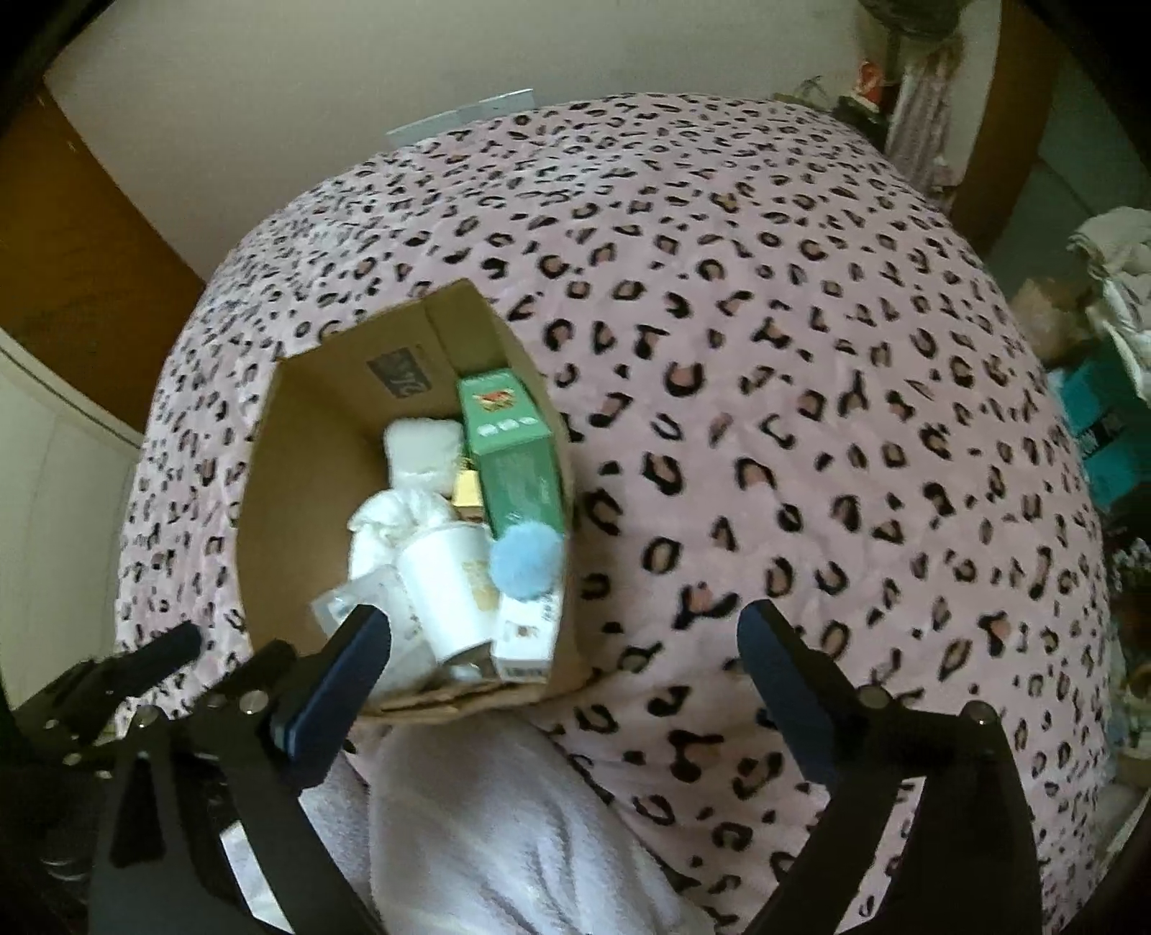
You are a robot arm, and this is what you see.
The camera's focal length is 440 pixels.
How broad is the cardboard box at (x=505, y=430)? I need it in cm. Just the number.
4.1
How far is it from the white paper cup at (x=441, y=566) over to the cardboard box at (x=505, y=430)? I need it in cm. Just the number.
9.1
